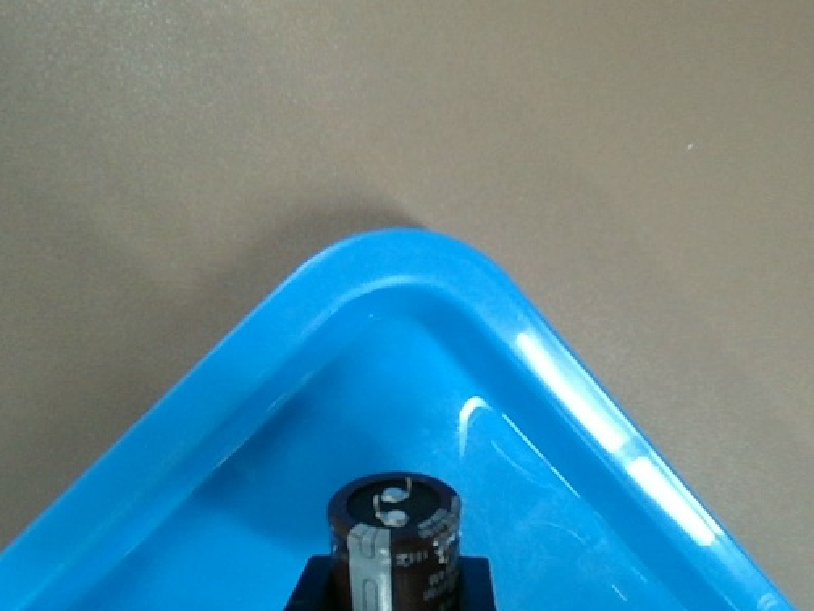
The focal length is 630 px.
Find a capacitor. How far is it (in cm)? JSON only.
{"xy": [393, 521], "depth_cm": 13.1}
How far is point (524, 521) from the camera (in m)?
0.20
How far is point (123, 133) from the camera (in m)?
0.16
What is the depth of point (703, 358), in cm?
19.7
